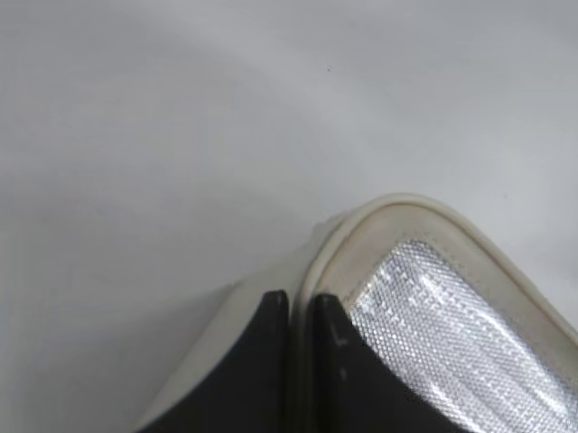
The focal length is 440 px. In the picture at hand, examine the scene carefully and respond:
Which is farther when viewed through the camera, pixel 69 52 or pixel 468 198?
pixel 468 198

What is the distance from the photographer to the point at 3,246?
0.24 meters

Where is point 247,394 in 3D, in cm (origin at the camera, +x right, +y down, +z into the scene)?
(-0.7, 3.1, 7.2)

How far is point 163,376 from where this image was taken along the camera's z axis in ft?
0.80

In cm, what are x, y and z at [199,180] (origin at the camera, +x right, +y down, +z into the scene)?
(-5.7, -1.3, 28.1)

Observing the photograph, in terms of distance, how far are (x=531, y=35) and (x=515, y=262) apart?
220 mm

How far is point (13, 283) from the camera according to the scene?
0.24m

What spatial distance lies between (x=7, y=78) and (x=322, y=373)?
0.27 m

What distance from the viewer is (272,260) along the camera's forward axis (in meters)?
0.28

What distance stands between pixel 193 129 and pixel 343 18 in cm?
15.7

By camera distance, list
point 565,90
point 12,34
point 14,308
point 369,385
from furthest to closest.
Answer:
point 565,90 > point 12,34 > point 14,308 > point 369,385

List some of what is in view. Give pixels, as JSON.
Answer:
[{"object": "mesh panel", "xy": [442, 334]}]

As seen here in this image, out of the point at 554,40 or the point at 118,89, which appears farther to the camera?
the point at 554,40

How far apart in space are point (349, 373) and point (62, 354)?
0.21 metres

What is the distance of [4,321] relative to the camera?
0.23 m

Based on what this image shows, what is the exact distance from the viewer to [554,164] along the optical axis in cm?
37.0

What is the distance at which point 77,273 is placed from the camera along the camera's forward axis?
0.25m

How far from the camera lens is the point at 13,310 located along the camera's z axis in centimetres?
23.4
